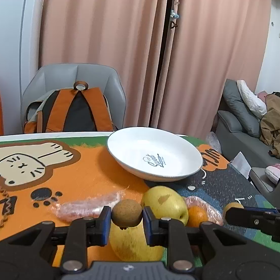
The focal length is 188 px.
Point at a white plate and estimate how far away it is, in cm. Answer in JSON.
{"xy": [130, 146], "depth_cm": 42.3}
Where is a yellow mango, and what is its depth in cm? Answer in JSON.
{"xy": [130, 246], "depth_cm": 18.2}
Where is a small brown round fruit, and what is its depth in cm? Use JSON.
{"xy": [126, 214], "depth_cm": 13.4}
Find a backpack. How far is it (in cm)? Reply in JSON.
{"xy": [74, 111], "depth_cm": 68.2}
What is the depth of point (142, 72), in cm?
141.2
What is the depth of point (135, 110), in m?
1.599
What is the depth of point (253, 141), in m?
1.593
